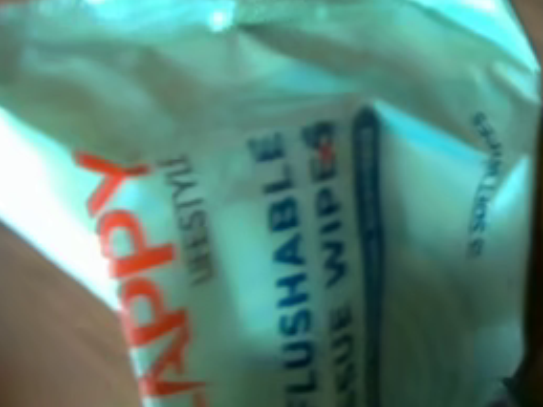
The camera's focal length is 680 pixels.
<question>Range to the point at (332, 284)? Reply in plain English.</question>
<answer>7.1 centimeters, roughly.</answer>
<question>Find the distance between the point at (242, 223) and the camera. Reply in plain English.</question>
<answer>Approximately 6.5 centimeters.</answer>
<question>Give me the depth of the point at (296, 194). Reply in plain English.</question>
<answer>Estimated at 6.7 centimeters.</answer>
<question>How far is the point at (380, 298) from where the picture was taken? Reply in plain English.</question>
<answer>Approximately 7.7 centimeters.</answer>
